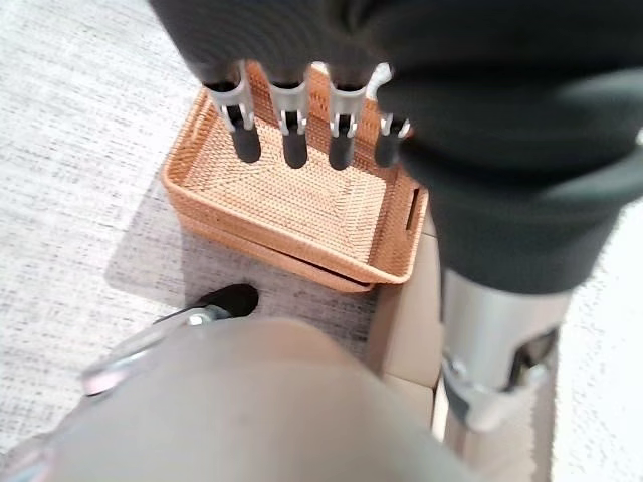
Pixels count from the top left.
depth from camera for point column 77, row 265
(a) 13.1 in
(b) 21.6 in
b
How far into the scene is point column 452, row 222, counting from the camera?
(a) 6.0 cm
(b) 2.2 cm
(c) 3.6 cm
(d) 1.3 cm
a
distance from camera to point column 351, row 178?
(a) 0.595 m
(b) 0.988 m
a
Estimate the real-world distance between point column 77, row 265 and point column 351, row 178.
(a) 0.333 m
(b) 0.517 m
b
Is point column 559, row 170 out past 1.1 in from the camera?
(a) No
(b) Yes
b
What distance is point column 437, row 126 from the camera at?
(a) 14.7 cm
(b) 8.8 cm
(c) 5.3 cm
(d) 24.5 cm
c
